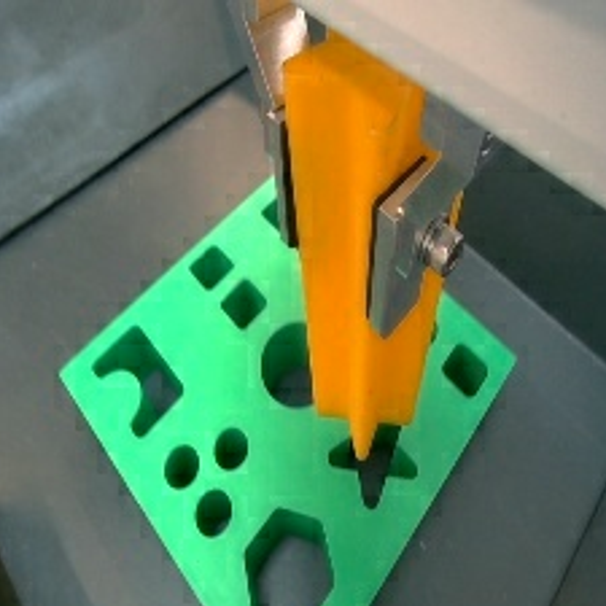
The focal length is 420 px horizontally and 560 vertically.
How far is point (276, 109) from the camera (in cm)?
13.4
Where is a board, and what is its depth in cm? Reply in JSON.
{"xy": [181, 405], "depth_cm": 28.1}
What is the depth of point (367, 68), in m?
0.116
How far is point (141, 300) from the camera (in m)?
0.315
